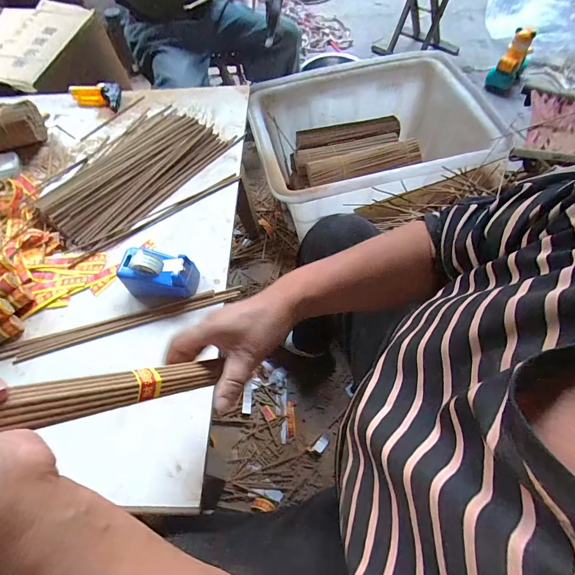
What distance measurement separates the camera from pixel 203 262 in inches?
20.94

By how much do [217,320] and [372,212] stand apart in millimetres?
585

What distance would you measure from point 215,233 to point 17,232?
34.5cm

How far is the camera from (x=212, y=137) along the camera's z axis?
0.648 metres

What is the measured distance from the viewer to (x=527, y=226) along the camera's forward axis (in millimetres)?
252

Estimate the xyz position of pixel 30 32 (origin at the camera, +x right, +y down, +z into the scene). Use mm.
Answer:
(-678, -673, 908)

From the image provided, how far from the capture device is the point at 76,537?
0.502 ft

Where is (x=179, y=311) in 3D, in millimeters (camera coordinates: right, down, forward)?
(-155, 35, 494)

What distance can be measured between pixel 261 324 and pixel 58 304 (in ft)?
1.243

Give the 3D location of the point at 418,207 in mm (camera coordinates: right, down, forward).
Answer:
(288, -176, 759)

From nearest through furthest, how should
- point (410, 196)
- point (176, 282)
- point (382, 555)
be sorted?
point (382, 555) < point (176, 282) < point (410, 196)

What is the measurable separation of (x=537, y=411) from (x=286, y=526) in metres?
0.355

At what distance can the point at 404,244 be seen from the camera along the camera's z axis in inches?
13.74

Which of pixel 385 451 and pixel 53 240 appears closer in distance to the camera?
pixel 385 451

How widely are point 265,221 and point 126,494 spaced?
2.679 ft

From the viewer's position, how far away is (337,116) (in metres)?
0.996

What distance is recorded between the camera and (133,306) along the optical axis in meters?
0.503

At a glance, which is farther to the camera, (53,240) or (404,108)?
(404,108)

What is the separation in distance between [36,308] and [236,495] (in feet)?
1.798

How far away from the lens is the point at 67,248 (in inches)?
21.98

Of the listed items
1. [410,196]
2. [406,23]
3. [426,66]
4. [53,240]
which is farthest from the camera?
[406,23]

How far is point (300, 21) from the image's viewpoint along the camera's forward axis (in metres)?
1.617

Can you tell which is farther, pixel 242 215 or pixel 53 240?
pixel 242 215
